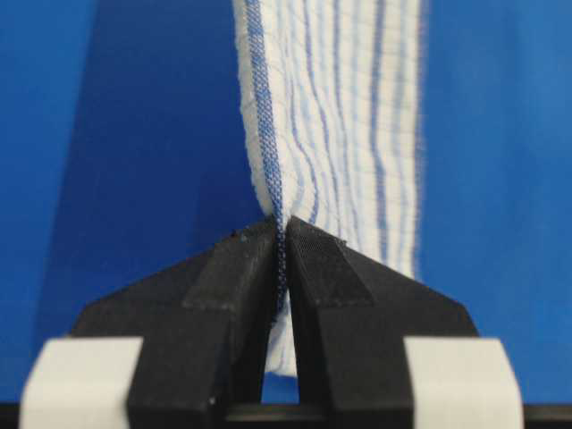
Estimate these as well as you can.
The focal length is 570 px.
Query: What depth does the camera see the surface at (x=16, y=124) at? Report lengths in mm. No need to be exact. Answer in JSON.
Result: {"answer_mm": 266}
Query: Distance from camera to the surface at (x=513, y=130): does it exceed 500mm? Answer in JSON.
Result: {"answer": false}
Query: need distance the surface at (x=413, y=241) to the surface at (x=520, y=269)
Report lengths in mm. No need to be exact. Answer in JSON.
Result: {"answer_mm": 56}
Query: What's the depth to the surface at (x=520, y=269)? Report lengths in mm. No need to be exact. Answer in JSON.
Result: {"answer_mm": 278}
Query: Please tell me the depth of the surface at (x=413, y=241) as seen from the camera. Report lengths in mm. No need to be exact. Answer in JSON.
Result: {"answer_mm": 272}
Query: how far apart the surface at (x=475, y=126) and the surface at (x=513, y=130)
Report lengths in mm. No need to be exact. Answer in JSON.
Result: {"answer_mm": 21}
